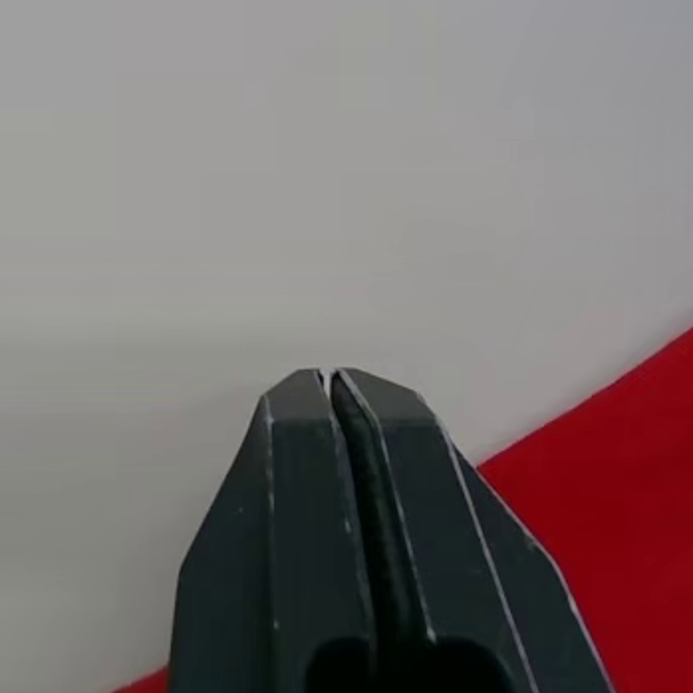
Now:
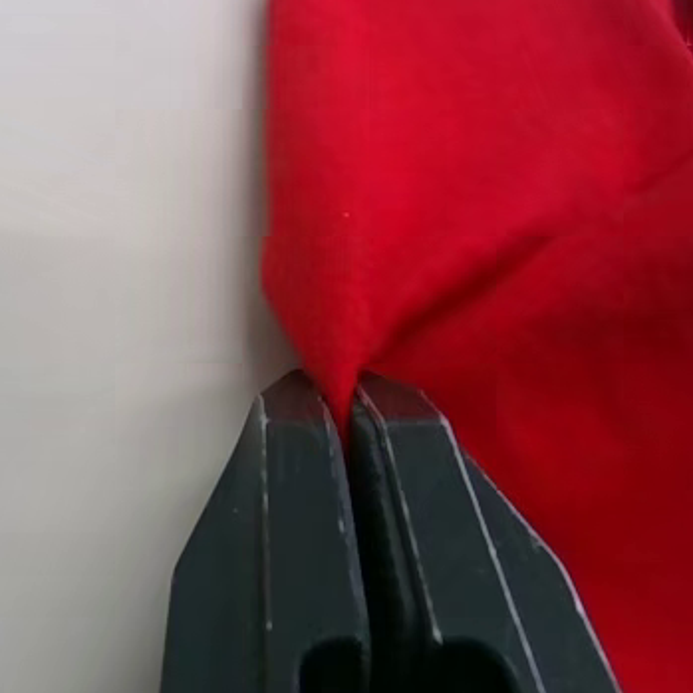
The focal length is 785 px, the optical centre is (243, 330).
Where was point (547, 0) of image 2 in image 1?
out of view
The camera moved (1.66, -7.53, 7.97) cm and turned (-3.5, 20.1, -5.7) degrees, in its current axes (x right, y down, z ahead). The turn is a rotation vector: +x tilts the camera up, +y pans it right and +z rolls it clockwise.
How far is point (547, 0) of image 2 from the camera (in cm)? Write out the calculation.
Same point in image 1: out of view, so can't triangulate
Depth by eye ≈ 17.9 cm
